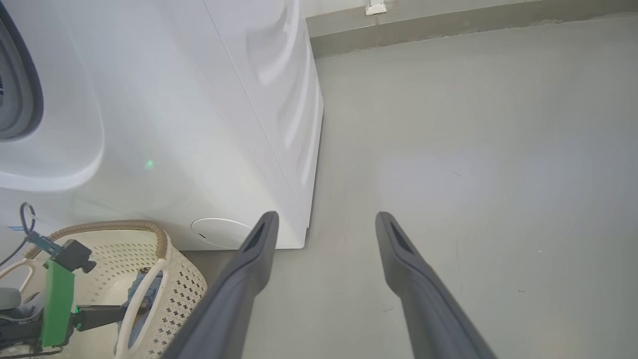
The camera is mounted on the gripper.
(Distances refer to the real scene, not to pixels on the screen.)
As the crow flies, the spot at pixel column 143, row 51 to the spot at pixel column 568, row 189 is 22.1 inches.
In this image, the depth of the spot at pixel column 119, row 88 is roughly 7.2 inches.
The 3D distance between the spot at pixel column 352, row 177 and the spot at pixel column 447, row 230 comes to 7.6 inches.
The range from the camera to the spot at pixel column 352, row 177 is 19.2 inches.
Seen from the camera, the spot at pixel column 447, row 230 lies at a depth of 14.6 inches.
